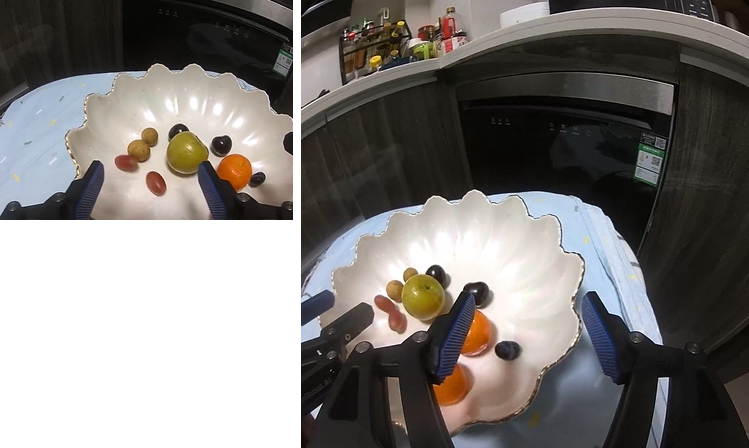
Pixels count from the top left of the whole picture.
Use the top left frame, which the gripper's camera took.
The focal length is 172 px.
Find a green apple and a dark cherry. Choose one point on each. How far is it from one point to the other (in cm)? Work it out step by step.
Green apple: pixel (187, 157), depth ≈ 17.5 cm
Dark cherry: pixel (220, 145), depth ≈ 20.8 cm
Difference in the image plane ≈ 5.3 cm
Depth difference = 20.8 - 17.5 = 3.3 cm
Straight-line distance = √(difference in the image plane² + depth difference²) = √(5.3² + 3.3²) = 6.2 cm
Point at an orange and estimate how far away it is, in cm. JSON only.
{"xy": [234, 170], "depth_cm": 16.6}
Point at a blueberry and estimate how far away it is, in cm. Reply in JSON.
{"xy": [257, 179], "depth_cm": 17.2}
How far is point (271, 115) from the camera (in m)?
0.210
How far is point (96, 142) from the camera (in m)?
0.188
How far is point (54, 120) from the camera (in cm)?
25.8
